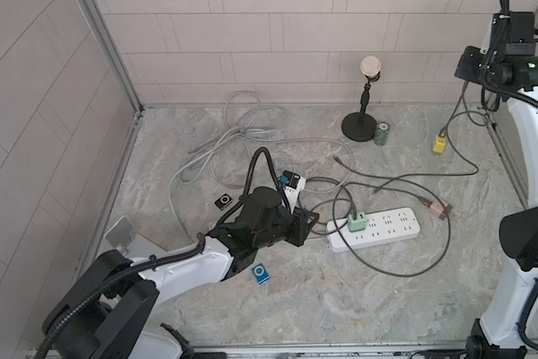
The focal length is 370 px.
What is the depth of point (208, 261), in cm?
56.6
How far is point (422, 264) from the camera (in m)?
0.882
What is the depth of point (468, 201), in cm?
98.7
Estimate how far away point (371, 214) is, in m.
0.936
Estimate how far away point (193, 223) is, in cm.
94.6
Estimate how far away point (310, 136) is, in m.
1.130
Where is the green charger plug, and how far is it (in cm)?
(357, 224), 88.0 cm
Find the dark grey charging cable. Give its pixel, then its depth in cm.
(393, 182), 102.2 cm
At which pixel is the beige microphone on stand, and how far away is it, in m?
(359, 127), 1.138 m
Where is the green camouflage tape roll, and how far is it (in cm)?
(382, 129), 106.6 cm
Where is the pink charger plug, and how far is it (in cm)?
(441, 210), 94.6 cm
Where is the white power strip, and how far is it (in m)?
(395, 225), 0.918 m
